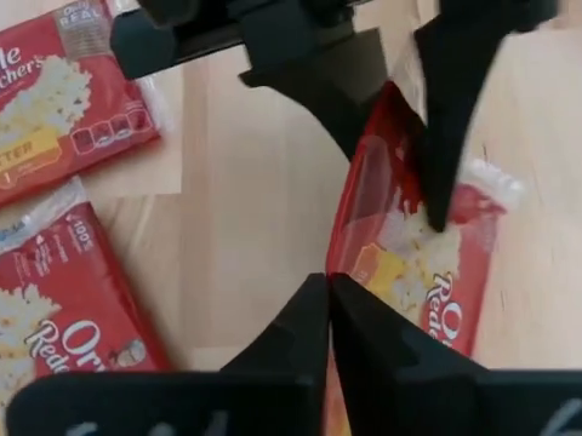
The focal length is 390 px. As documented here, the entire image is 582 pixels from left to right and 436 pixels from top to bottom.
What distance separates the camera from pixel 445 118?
0.11 meters

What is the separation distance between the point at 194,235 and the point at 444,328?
124 millimetres

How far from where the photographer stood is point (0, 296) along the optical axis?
18.2 cm

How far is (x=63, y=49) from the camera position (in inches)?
8.67

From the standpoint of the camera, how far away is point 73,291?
0.18m

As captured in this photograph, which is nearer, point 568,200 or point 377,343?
point 377,343

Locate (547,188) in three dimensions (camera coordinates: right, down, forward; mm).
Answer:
(128, -15, 193)

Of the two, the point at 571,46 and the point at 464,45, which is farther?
the point at 571,46

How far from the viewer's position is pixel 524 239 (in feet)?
0.61

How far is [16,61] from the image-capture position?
8.60 inches

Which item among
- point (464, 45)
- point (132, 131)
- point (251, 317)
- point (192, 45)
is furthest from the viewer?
point (132, 131)

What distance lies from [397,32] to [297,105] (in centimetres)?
7.3

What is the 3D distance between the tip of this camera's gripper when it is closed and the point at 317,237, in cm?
8.6

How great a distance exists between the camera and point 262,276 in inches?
7.55

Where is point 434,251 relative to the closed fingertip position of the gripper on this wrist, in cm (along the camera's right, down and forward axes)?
(4.0, -0.8, 2.9)

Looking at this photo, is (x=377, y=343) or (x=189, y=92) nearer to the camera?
(x=377, y=343)

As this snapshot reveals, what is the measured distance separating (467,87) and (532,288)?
0.12 metres

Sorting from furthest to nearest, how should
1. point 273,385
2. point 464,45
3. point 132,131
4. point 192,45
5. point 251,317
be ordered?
point 132,131
point 251,317
point 192,45
point 464,45
point 273,385

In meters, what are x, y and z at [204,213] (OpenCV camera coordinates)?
(-0.045, -0.002, 0.203)

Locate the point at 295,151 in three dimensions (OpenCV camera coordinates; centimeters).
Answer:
(0.2, -3.5, 20.8)

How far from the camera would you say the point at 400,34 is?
22.3cm

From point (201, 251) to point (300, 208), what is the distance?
0.05 metres

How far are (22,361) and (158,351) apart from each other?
0.06m

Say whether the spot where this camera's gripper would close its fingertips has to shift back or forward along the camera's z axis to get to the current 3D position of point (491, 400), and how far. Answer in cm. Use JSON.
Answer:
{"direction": "back", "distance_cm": 7.4}

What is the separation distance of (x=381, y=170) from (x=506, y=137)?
0.12 metres

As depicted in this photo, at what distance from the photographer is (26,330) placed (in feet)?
0.58

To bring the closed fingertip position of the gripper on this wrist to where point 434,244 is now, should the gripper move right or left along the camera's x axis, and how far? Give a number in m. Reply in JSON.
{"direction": "right", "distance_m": 0.040}
